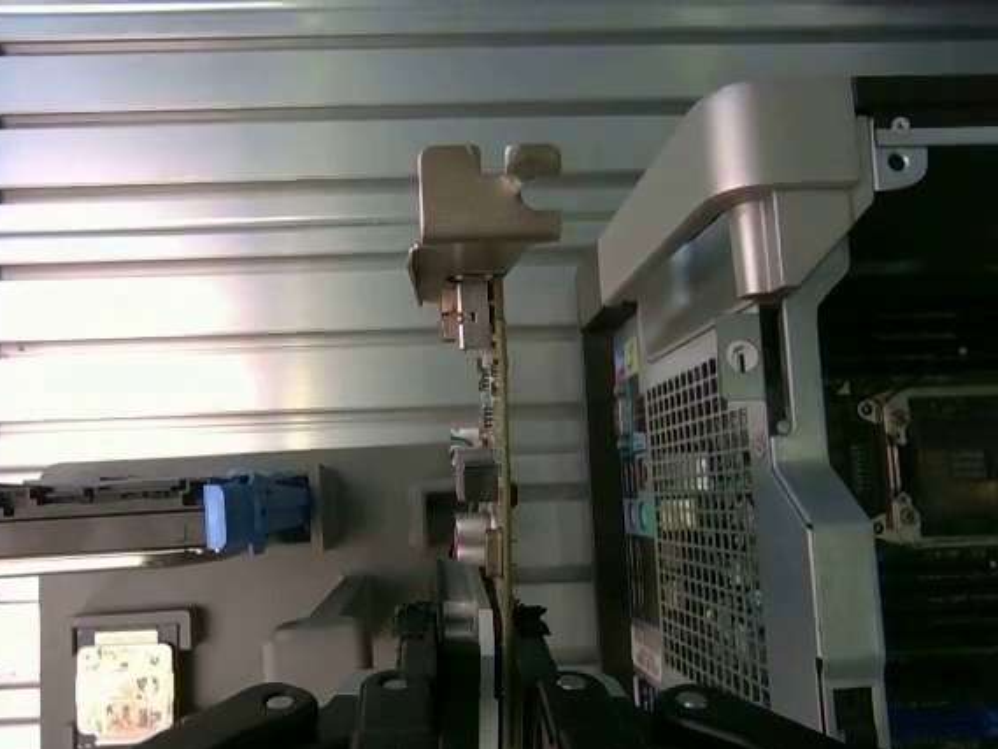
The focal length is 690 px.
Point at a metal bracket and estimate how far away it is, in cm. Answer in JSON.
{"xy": [477, 223], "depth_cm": 12.7}
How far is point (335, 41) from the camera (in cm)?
36.0
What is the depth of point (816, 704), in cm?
16.9
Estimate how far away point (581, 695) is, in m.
0.10
